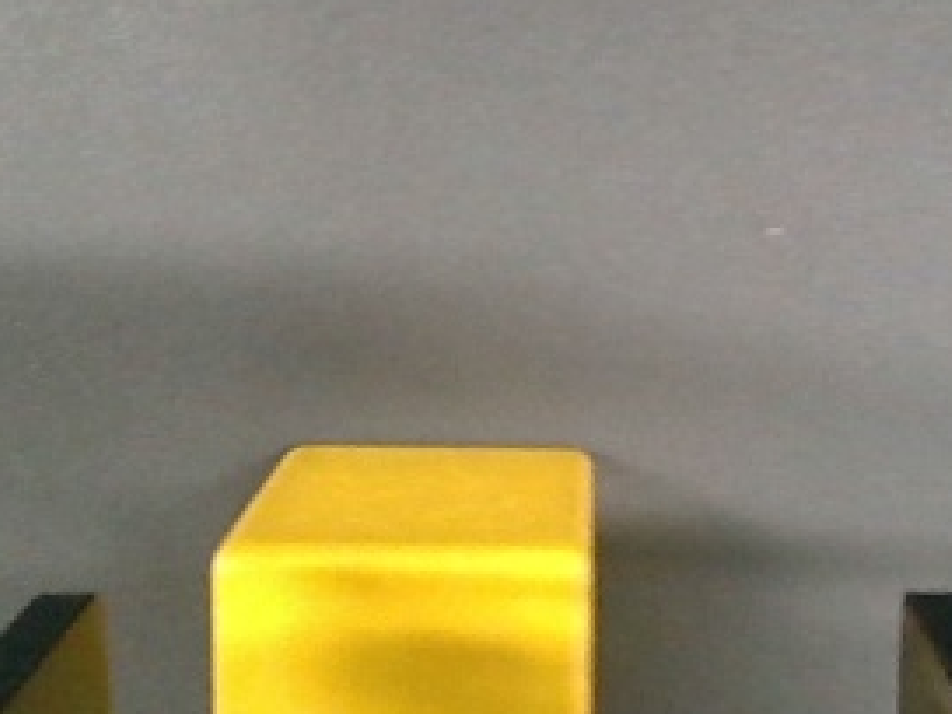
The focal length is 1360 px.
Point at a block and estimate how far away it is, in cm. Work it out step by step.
Pixel: (407, 677)
Endpoints: (211, 675), (596, 675)
Size in pixels = 596 - 211 = 385 px
Physical size ≈ 5.0 cm
Depth = focal length * physical size / size in pixels = 1360 * 5.0 / 385 = 17.7 cm
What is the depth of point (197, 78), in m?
0.224
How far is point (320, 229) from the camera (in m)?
0.225
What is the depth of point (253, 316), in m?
0.226
